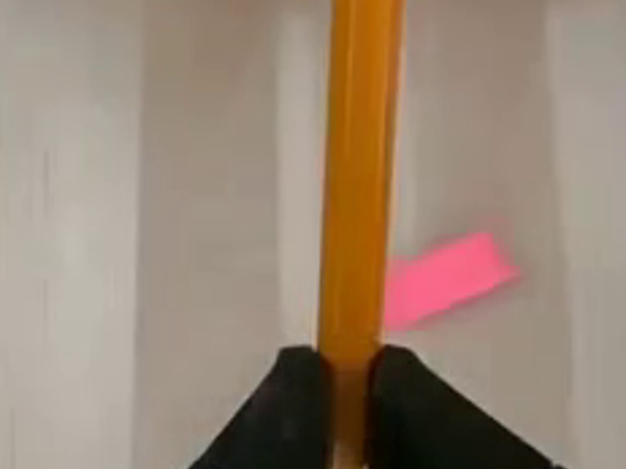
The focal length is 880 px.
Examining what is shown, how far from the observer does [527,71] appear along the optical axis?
309 millimetres

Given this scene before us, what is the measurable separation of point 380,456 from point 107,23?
0.797 ft

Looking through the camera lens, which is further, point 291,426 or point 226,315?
point 226,315

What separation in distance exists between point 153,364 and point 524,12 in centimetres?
17.6

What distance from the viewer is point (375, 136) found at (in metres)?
0.097

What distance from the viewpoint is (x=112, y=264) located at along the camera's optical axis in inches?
11.11

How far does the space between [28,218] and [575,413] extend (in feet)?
0.616

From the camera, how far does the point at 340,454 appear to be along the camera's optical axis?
0.325ft

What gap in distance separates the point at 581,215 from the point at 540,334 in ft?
0.141

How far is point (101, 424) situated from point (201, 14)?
142 mm

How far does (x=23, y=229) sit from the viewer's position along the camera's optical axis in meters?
0.281

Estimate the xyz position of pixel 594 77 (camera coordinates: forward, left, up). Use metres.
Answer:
(0.311, -0.096, 0.054)

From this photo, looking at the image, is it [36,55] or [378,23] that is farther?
[36,55]

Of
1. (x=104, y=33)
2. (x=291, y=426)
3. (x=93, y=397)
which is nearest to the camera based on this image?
(x=291, y=426)

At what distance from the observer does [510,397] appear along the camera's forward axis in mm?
286

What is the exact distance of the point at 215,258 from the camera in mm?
286

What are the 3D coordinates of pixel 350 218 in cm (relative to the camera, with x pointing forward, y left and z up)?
(9.8, -0.4, 0.2)

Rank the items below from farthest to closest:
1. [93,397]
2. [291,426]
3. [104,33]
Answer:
[104,33] > [93,397] > [291,426]

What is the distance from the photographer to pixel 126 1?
30.1cm

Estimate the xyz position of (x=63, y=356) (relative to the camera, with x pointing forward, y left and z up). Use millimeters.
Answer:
(274, 80, -39)

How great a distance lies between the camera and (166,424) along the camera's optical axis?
27.4cm

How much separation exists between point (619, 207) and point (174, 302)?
0.152 m

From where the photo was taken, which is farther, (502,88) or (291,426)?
(502,88)
